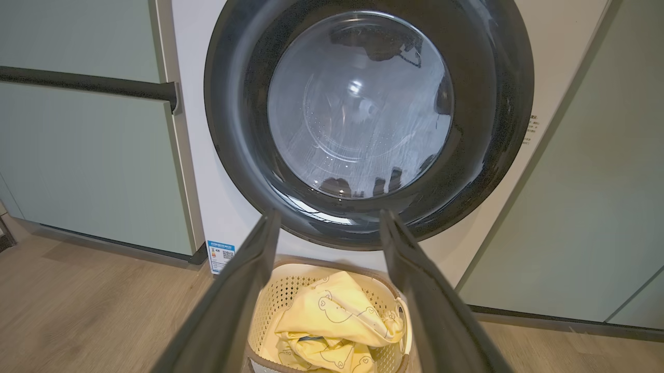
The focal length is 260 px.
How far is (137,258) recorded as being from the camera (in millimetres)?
727

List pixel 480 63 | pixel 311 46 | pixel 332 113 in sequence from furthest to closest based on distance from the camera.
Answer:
pixel 332 113, pixel 311 46, pixel 480 63

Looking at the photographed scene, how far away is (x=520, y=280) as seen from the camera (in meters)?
0.558

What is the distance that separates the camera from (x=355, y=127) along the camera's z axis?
1.450 ft

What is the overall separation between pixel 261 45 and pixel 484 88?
0.319 metres

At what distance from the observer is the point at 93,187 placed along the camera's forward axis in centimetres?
55.8

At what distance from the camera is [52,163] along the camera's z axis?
0.540 m

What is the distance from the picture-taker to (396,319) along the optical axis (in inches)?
18.88

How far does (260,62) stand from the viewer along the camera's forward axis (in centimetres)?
38.1

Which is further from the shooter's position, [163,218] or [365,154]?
[163,218]

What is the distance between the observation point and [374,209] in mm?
477

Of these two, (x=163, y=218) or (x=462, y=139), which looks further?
(x=163, y=218)

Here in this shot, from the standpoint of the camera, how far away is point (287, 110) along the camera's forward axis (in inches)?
17.16

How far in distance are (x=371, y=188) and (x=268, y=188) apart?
19.0 centimetres

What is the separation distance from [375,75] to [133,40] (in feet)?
1.276

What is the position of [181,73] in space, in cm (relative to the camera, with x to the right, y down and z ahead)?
(-24.5, -17.6, 41.2)

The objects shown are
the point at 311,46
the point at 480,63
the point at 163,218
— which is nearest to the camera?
the point at 480,63

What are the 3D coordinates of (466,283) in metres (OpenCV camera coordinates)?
(0.309, 0.236, 0.578)

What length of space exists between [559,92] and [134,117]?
2.318 ft

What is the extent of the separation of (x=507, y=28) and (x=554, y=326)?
80.8 centimetres

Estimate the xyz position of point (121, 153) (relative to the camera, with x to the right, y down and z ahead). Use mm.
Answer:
(-423, -56, 503)

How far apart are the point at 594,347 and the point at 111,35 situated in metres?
1.288

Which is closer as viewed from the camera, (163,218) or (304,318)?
(304,318)
